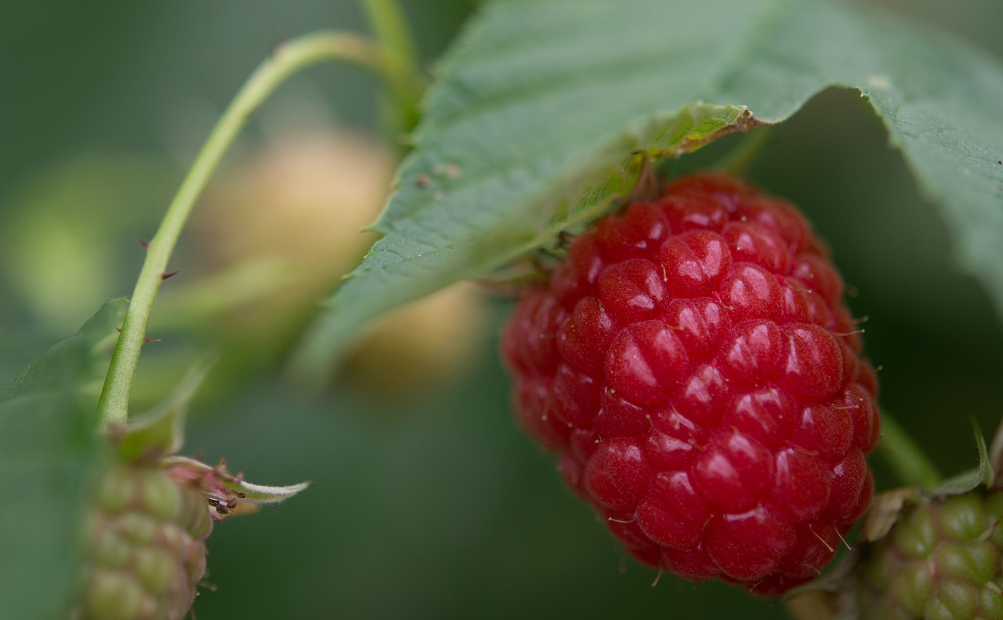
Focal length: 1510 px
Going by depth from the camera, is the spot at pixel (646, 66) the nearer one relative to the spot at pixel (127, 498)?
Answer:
Nope
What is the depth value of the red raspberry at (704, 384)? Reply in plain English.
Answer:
2.9 inches from the camera.
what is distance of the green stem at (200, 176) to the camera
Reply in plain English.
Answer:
Approximately 3.2 inches.
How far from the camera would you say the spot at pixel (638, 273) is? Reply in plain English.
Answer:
3.0 inches or so.
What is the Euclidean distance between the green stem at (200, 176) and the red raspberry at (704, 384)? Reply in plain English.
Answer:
Approximately 1.1 inches.
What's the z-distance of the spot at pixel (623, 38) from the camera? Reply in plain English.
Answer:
Around 3.8 inches.
